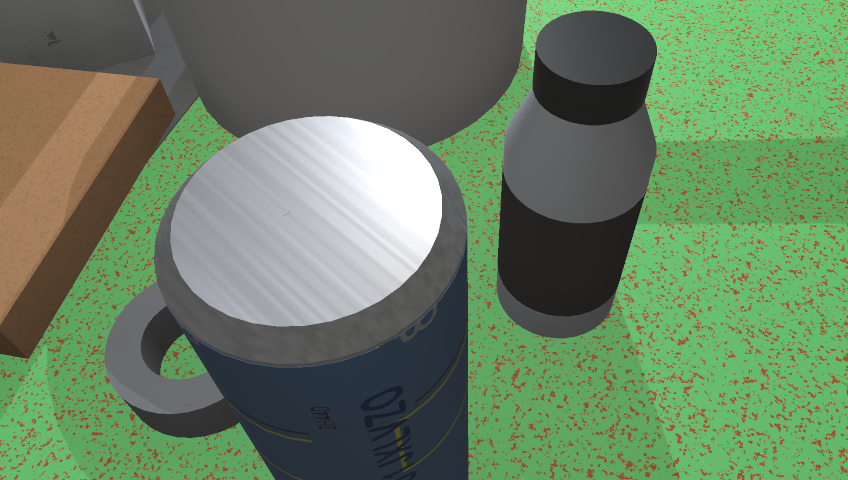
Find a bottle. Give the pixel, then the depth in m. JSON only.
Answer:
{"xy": [575, 173], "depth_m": 0.189}

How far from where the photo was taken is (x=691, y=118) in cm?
31.7

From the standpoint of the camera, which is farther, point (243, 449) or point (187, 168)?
point (187, 168)

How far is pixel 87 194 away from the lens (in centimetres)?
27.7

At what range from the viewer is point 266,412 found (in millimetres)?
122

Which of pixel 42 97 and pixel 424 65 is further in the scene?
pixel 42 97

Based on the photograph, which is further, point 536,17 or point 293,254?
point 536,17

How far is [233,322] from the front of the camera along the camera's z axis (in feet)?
0.347

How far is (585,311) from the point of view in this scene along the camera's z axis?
240 millimetres

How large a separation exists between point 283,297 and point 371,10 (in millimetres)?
168

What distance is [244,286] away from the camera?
0.109m

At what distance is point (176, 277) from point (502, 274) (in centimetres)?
15.1

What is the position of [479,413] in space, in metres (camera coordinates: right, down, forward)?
(0.018, 0.058, 0.237)

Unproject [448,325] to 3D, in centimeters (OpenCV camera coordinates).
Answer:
(0.4, 1.5, 12.1)

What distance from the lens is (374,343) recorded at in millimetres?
106

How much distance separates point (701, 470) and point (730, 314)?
0.061 m

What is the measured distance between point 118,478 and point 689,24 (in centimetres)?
32.3

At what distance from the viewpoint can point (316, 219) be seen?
0.117 meters
